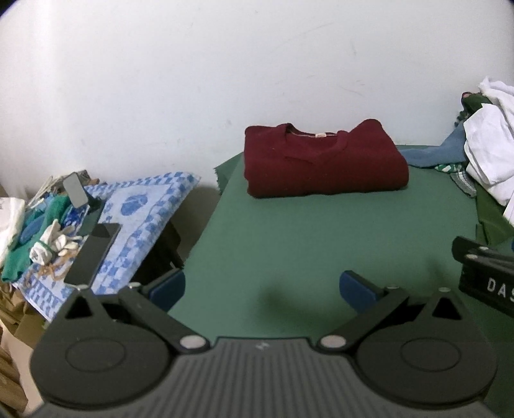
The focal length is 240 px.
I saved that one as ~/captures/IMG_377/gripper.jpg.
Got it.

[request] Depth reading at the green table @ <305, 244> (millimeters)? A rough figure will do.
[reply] 333
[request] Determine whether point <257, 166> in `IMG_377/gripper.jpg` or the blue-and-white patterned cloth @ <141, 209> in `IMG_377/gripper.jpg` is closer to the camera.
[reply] point <257, 166> in `IMG_377/gripper.jpg`
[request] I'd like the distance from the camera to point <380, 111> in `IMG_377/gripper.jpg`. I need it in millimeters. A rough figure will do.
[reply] 485
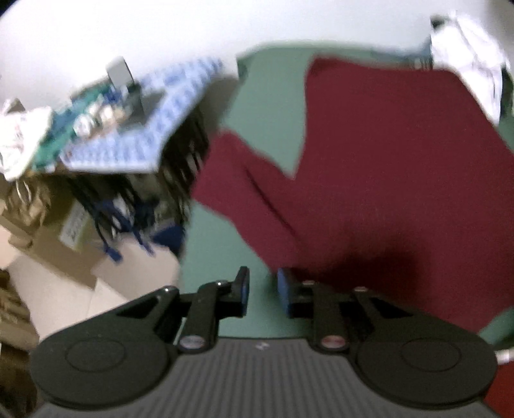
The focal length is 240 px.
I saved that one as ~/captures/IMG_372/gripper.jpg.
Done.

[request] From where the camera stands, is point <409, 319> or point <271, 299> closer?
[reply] point <409, 319>
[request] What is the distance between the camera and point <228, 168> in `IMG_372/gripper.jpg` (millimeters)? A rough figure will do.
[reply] 301
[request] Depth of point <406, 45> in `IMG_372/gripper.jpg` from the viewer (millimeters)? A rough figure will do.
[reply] 532
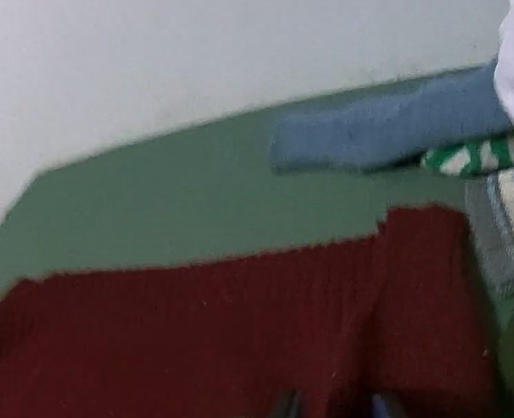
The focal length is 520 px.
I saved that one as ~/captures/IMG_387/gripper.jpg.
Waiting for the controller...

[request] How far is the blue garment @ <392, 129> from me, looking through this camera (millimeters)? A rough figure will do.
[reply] 296
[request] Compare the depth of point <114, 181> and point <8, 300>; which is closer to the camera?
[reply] point <8, 300>
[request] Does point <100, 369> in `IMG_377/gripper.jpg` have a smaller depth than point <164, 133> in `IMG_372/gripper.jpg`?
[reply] Yep.
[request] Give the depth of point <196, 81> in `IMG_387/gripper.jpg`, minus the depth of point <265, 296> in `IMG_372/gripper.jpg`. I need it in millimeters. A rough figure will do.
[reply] 231
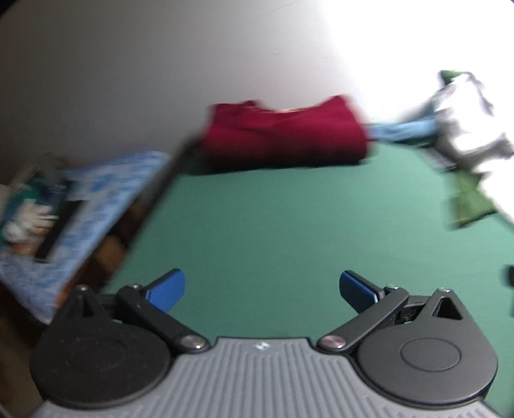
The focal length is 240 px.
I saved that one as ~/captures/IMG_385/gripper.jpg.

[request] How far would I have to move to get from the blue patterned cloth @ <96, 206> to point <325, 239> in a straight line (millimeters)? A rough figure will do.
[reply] 479
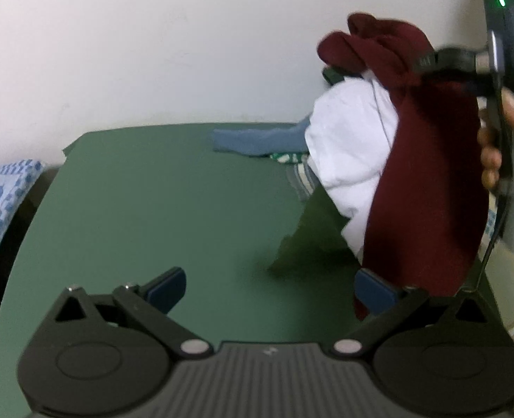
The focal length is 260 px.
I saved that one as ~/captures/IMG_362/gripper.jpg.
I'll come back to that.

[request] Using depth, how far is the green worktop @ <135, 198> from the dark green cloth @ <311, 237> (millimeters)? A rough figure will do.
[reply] 277
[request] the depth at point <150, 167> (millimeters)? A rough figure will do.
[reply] 436
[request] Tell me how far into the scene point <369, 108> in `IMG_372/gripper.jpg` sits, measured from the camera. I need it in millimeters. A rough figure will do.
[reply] 359
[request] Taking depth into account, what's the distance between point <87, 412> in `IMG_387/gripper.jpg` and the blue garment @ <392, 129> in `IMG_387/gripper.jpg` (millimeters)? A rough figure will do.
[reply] 235
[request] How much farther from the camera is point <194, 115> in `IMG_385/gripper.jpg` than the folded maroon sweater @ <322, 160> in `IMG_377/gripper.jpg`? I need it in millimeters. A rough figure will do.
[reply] 188
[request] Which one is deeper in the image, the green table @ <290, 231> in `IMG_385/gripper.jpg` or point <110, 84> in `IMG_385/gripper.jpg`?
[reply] point <110, 84> in `IMG_385/gripper.jpg`
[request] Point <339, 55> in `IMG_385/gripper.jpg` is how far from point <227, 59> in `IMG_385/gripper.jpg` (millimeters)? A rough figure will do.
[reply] 260
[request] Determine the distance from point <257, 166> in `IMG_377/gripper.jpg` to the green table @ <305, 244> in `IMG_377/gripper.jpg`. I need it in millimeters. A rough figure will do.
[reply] 158
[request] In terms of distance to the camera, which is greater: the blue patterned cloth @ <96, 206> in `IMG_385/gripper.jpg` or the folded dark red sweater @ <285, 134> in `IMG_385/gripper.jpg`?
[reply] blue patterned cloth
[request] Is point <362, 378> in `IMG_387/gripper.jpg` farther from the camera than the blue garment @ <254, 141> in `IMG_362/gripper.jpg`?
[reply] Nope.
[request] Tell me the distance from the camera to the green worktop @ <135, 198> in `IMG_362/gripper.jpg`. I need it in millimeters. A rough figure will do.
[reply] 389
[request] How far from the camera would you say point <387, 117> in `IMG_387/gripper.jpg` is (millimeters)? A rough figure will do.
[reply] 303
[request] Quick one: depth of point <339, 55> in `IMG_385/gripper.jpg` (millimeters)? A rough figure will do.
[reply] 433
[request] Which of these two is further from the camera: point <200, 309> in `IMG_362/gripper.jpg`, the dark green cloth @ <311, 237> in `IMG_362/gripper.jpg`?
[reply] dark green cloth @ <311, 237> in `IMG_362/gripper.jpg`
